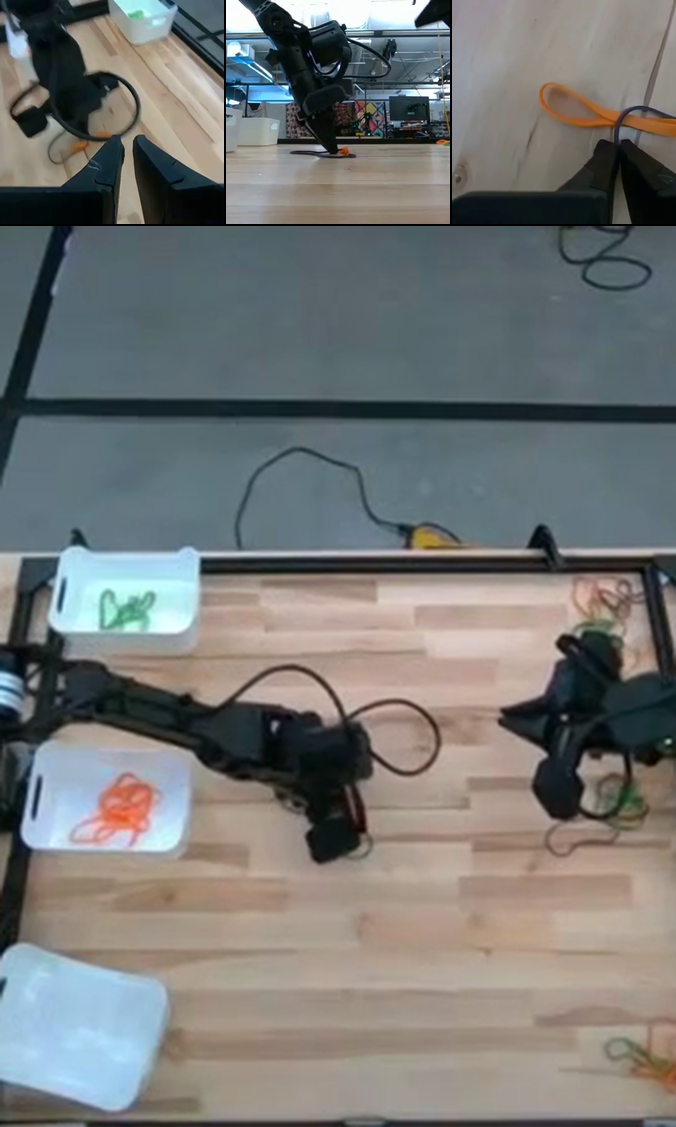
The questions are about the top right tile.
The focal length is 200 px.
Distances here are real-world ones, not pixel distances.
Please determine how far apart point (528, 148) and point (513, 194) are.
5.7 cm.
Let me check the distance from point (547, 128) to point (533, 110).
1.0 cm.
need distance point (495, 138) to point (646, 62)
7.6 cm.
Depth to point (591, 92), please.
9.1 cm.
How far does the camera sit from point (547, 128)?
9.3 cm.
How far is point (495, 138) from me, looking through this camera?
9.5 cm.
